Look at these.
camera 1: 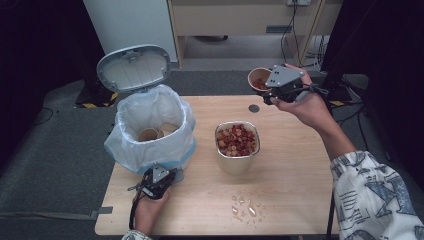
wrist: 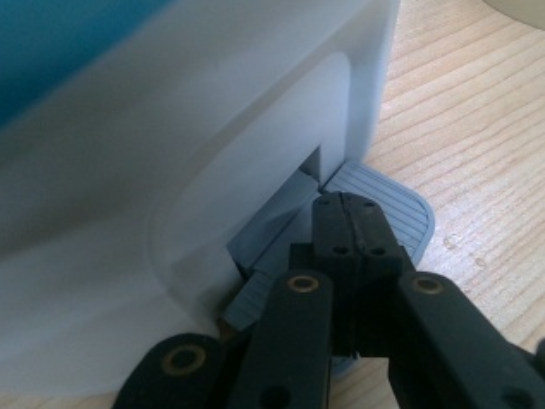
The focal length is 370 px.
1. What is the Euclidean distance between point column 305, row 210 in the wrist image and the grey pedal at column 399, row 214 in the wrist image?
1.3 inches.
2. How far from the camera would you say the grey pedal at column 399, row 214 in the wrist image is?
4.5 inches.
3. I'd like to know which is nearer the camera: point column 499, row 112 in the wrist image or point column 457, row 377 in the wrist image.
Point column 457, row 377 in the wrist image.
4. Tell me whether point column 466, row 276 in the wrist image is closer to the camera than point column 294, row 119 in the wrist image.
Nope.
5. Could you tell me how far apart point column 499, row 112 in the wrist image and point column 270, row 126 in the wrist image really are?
4.5 inches.
